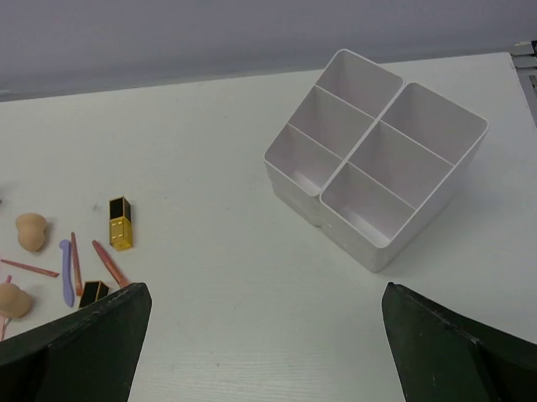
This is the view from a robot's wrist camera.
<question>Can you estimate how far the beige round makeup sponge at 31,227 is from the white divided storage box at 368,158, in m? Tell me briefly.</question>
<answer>Estimated: 0.460 metres.</answer>
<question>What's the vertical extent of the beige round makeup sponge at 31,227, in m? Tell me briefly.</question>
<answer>I'd say 0.035 metres.</answer>
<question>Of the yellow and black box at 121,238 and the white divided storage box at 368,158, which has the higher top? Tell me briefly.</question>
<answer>It's the white divided storage box.</answer>
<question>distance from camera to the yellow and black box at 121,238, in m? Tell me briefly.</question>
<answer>Close to 0.515 metres.</answer>
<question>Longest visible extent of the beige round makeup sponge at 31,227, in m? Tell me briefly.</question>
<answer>That's around 0.053 metres.</answer>
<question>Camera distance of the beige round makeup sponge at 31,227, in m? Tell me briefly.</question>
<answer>0.540 metres from the camera.</answer>
